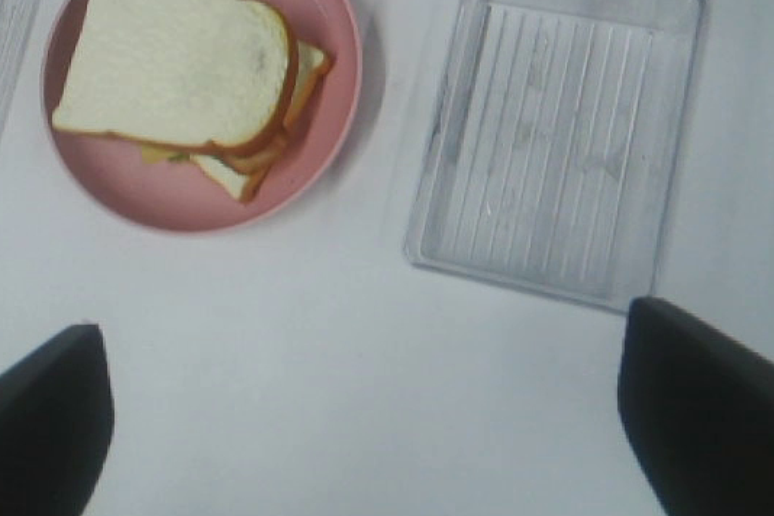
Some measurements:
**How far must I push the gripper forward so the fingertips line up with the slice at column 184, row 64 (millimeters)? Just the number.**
314

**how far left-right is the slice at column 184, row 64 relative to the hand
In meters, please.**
left: 0.089

